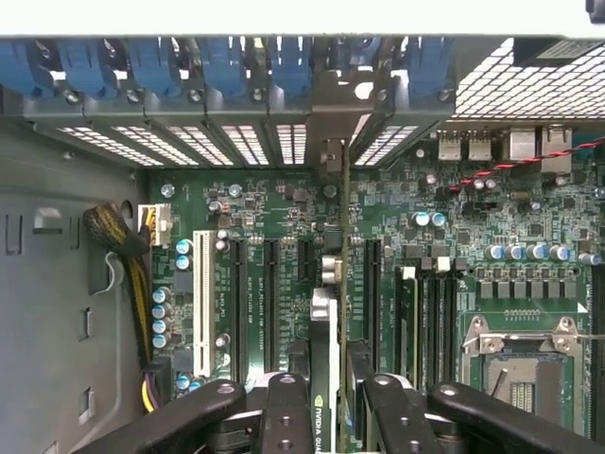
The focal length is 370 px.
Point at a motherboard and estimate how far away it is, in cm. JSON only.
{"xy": [467, 281], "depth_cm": 23.1}
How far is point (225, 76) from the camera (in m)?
0.110
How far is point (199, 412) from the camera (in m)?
0.089
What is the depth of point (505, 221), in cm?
23.1
